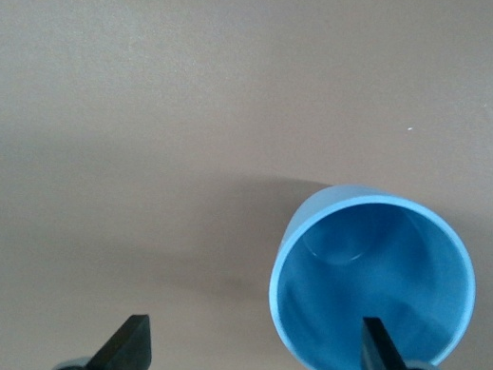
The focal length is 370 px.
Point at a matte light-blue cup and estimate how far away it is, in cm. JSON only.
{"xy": [364, 252], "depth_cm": 24.5}
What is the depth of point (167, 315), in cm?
25.7
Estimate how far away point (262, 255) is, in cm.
24.8
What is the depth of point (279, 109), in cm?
23.2
